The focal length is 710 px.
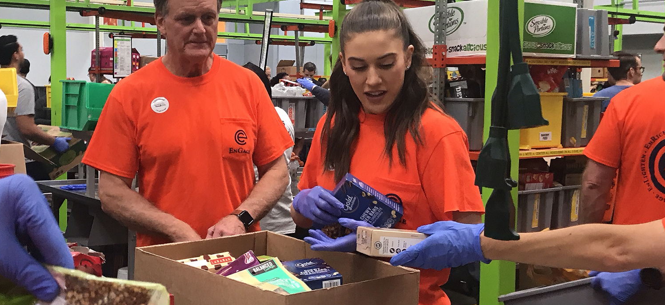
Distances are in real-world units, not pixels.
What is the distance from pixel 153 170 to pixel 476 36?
7.72ft

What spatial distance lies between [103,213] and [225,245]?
2852 mm

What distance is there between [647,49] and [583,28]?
41.3 feet

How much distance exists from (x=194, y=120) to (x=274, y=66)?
1861cm

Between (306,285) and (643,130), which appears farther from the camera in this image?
(643,130)

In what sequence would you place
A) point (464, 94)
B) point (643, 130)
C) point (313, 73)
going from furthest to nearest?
1. point (313, 73)
2. point (464, 94)
3. point (643, 130)

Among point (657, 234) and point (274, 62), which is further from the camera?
point (274, 62)

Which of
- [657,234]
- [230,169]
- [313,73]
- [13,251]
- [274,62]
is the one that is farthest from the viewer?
[274,62]

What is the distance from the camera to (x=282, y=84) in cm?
771

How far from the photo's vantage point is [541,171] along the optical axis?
4609 millimetres

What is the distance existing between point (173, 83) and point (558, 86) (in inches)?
115

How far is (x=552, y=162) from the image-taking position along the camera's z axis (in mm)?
4920

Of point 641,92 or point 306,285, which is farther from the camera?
point 641,92

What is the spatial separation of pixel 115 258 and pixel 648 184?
325 cm

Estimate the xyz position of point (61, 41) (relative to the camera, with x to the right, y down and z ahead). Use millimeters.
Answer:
(-2483, -1018, 6320)

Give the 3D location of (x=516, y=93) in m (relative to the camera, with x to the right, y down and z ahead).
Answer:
(0.19, -0.06, 0.74)

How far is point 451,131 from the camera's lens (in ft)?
6.76

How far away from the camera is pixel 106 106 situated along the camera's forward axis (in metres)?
2.39

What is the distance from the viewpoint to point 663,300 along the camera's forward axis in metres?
1.90

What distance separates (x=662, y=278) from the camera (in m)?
1.83

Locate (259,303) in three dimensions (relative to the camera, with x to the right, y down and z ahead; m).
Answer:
(-0.15, 0.31, 1.43)

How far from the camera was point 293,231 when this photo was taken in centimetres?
437

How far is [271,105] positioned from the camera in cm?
265
